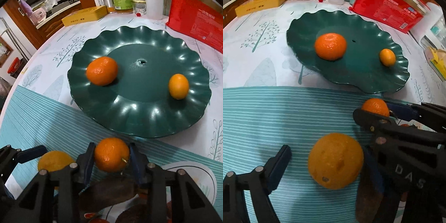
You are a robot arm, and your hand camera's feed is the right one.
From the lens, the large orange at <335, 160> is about 75 millimetres away.
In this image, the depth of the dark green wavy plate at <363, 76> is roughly 159 millimetres.
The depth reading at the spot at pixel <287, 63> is 144 millimetres.
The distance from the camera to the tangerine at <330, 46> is 128 millimetres.
